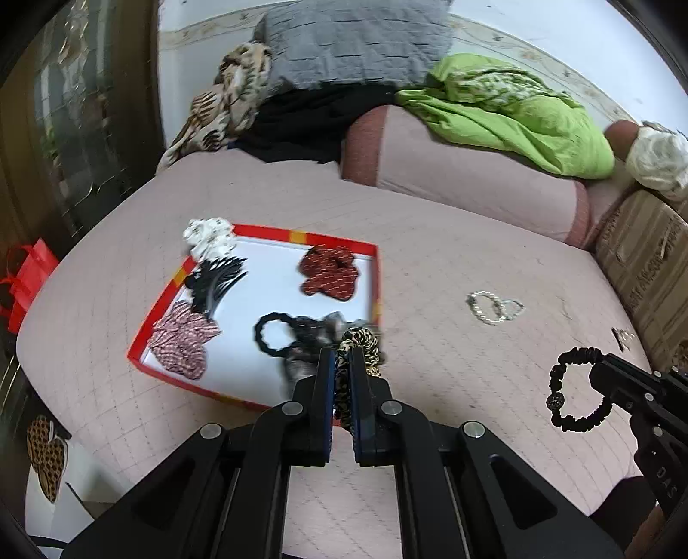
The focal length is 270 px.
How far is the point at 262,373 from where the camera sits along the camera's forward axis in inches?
9.89

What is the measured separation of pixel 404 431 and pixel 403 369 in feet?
0.74

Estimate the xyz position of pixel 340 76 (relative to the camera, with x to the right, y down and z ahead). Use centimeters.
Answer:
(-0.4, -60.1, 57.8)

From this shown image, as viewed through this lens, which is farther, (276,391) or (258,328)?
(258,328)

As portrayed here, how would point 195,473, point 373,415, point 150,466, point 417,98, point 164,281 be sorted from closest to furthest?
point 195,473
point 373,415
point 150,466
point 164,281
point 417,98

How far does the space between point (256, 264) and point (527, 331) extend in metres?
0.43

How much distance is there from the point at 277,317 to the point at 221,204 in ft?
1.11

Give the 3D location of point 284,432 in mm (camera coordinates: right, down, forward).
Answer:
(-17, 43, 69)

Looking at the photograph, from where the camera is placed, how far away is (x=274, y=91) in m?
0.60

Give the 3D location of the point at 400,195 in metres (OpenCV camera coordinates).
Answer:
(0.142, -0.224, 0.605)

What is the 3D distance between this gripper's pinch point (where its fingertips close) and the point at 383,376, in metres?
0.16

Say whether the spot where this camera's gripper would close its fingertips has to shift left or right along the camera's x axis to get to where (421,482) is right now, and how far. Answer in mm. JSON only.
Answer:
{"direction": "right", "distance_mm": 19}

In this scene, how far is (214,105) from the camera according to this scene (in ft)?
1.93

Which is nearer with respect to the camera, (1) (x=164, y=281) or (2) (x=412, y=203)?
(1) (x=164, y=281)

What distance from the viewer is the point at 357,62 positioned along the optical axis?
0.55 meters

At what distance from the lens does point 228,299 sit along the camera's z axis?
31.3cm

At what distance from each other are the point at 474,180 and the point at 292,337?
1.951 ft

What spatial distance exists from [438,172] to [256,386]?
0.62 m

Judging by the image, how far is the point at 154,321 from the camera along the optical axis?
256 millimetres

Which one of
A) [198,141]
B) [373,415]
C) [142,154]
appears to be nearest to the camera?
[373,415]

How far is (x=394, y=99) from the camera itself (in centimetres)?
61.6

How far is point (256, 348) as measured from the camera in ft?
0.89

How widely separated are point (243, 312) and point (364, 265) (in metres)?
0.19

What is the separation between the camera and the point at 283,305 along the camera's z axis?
1.044 feet

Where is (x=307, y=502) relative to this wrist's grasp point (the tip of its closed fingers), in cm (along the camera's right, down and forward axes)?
(-3.0, 15.1, 4.1)

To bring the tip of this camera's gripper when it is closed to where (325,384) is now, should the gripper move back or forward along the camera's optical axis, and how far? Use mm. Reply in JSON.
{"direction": "back", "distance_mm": 38}

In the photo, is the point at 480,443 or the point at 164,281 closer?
the point at 480,443
